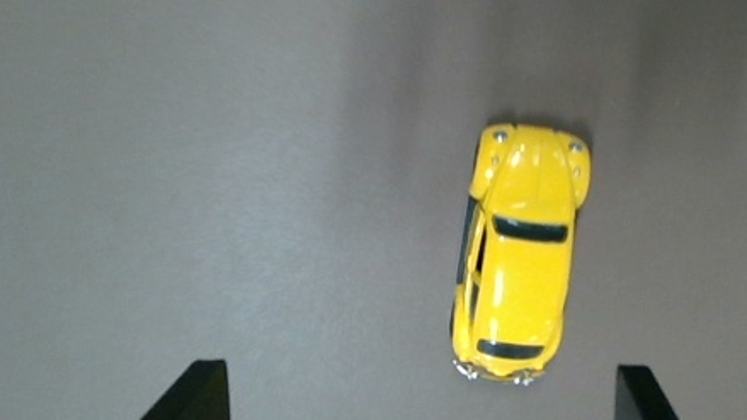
Tell me whether the jaws would still fall short of the car once pushed 5.8 cm along their axis.
a. Yes
b. No
a

Give the lateral move that would center the gripper on the car.
a. left: 2.9 cm
b. right: 2.9 cm
b

Vertical offset of the car w.r.t. gripper axis, end-effector frame.
up: 0.7 cm

